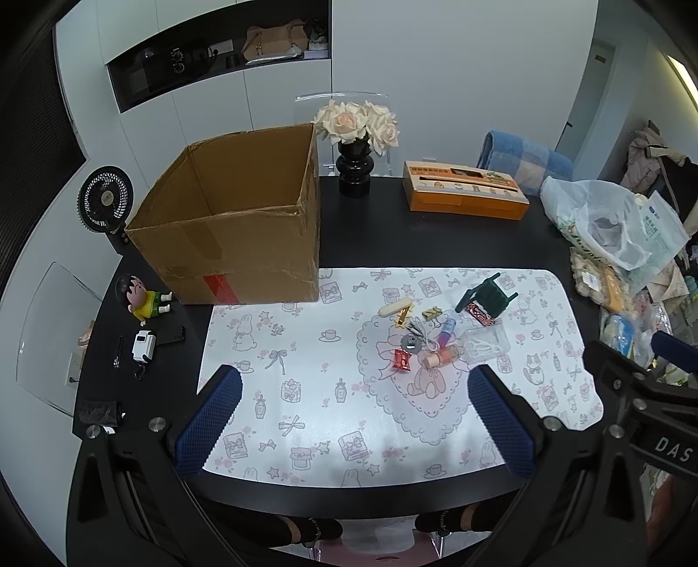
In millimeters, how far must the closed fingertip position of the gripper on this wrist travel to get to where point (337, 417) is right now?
293

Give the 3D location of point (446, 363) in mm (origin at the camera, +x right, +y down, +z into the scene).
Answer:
(153, 129, 423)

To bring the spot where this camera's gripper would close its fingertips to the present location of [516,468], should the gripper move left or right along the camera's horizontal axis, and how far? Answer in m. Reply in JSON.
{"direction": "right", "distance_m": 0.055}

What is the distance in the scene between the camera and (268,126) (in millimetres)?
1162

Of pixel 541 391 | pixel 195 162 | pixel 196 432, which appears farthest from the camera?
pixel 195 162

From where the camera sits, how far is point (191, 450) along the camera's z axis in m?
0.07

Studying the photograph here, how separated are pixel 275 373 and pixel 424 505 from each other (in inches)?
12.59

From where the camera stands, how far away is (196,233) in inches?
12.22

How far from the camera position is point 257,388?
1.283 feet

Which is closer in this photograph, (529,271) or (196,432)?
(196,432)

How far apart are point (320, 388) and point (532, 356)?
0.40 m

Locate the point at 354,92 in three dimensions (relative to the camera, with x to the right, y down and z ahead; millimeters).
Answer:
(-7, -893, 987)

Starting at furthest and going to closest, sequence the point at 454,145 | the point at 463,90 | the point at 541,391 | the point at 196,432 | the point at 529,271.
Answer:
the point at 454,145
the point at 463,90
the point at 529,271
the point at 541,391
the point at 196,432

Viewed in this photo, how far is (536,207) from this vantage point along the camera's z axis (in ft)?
2.27

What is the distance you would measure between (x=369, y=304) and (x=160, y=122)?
1.54 metres

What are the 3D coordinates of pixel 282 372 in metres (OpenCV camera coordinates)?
(-0.118, 0.137, 0.408)

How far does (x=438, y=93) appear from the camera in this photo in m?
1.05

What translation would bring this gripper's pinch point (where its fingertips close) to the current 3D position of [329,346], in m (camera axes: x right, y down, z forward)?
(-0.043, 0.063, 0.307)

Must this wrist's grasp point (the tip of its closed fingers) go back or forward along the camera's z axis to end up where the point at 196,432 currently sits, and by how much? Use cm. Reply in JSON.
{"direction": "back", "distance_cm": 5.8}

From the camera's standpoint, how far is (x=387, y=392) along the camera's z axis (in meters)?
0.40

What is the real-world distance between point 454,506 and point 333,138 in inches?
27.84

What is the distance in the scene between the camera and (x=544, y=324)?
1.520ft

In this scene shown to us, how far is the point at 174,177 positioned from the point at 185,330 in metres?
0.31

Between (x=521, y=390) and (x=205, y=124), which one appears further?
(x=205, y=124)

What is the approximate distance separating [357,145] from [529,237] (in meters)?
0.51

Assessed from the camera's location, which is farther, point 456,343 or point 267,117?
point 267,117

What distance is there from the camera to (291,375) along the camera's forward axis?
1.334 feet
